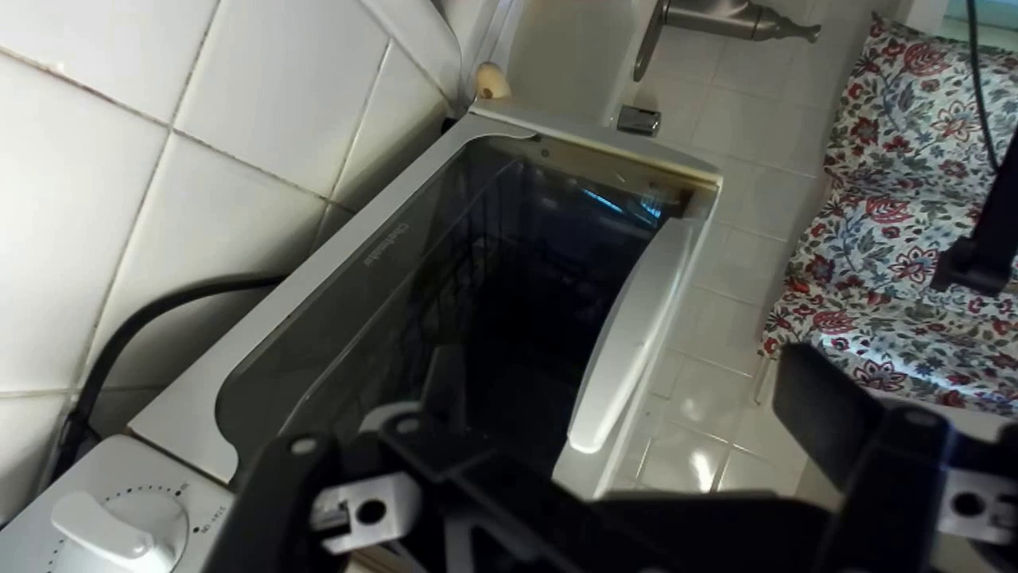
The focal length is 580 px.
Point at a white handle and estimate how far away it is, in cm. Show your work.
Location: (631, 329)
Edges: (605, 322), (651, 343)
Apparent size = sqrt((651 - 605)**2 + (343 - 322)**2) = 51 px
Physical size ~ 2.1 cm
Distance from the camera = focal length * physical size / apparent size = 580 * 2.1 / 51 = 23.9 cm
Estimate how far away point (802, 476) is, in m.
0.910
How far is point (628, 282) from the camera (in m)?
0.267
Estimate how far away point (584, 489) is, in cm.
21.8
